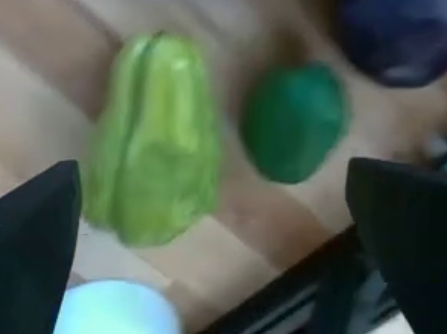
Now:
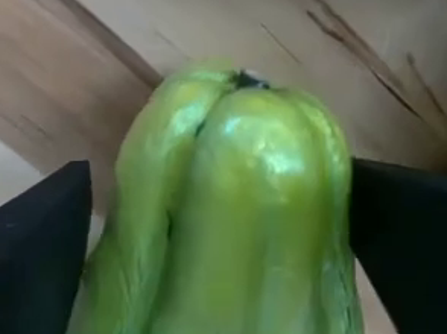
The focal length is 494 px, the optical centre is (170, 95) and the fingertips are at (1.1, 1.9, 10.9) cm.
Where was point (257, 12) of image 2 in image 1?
[166, 8]
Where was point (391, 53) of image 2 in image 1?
[225, 25]
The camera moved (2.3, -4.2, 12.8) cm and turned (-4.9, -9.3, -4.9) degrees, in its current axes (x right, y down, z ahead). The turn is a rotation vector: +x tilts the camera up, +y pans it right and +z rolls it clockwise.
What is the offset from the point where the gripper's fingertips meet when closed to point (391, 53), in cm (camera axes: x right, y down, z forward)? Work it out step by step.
In image 1: (225, 25)
Lens distortion: small
Corrected for the turn = (225, 25) rotated by (4.9, 9.3, 4.9) degrees = (318, -13)
Disparity in x = 318 - 391 = -73 px
Pixels from centre = 318 - 170 = 148 px
Depth = (focal length * move right - pixels from centre * move ahead) / disparity = (494 * 2.3 - 148 * 12.8) / (-73) = (1136.2 - 1894.4) / (-73) = -758.2 / (-73) = 10.4 cm
Right of the camera = (x - centre x) * depth / focal length = (391 - 170) * 10.4 / 494 = 4.7 cm
Down from the camera = (y - centre y) * depth / focal length = (53 - 95) * 10.4 / 494 = -0.9 cm
From the fingertips = (right, down, depth) - fingertips = (4.7, -0.9, 10.4) - (1.1, 1.9, 10.9) = (3.6, -2.8, -0.5) cm
If I closed now, would that point be between the fingertips? no
